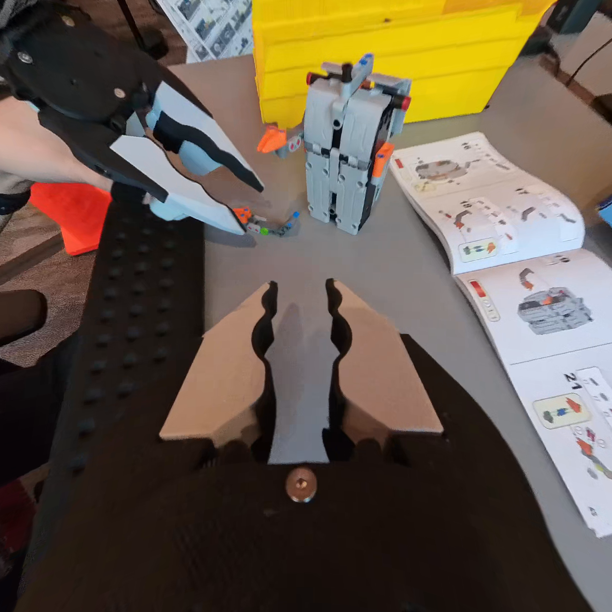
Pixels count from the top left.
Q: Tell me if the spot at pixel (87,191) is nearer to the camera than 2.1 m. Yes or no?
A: yes
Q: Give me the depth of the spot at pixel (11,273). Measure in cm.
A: roughly 113.8 cm
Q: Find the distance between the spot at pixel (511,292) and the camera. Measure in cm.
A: roughly 21.5 cm
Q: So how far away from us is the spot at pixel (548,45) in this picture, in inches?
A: roughly 14.7 in
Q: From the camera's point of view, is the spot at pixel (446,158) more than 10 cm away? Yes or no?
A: yes
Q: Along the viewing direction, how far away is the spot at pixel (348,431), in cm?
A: roughly 7.4 cm
